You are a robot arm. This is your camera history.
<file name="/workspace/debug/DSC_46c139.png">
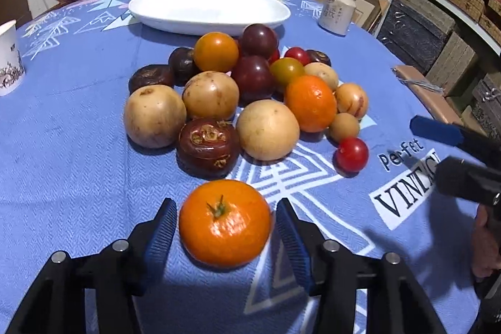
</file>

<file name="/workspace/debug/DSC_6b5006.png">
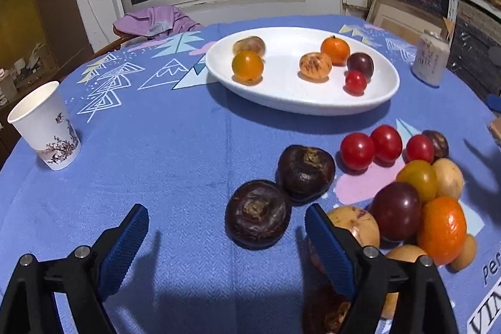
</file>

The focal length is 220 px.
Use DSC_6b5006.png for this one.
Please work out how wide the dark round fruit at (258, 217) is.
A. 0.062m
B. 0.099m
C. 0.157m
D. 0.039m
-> D
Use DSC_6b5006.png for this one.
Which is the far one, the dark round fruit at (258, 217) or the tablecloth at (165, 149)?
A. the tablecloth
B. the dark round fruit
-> A
